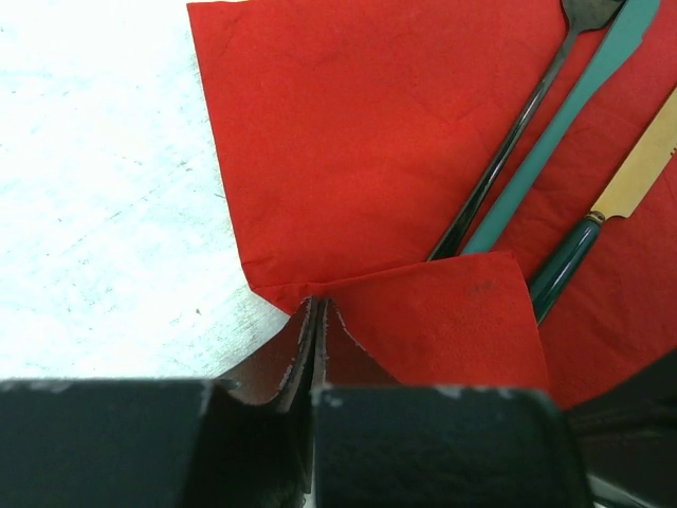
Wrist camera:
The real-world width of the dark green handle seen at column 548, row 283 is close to 0.4 in.
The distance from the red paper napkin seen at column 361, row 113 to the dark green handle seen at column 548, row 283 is 3.7 in.
